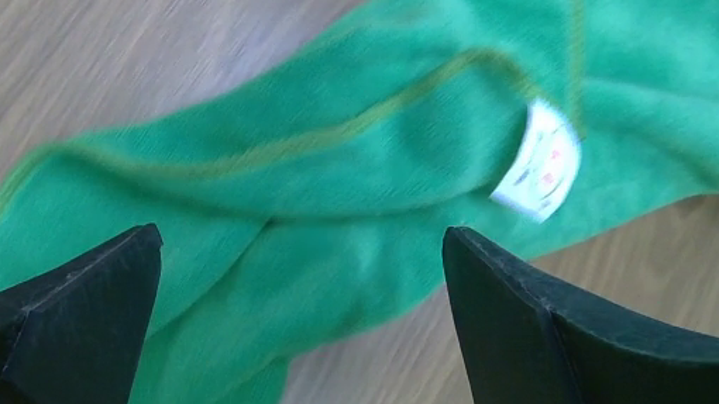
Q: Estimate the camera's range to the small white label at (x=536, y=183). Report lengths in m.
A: 0.181 m.
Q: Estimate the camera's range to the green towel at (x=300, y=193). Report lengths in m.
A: 0.178 m.
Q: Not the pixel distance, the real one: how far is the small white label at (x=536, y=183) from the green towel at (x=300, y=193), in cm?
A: 7.8 cm.
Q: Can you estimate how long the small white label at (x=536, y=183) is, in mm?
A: 35 mm.
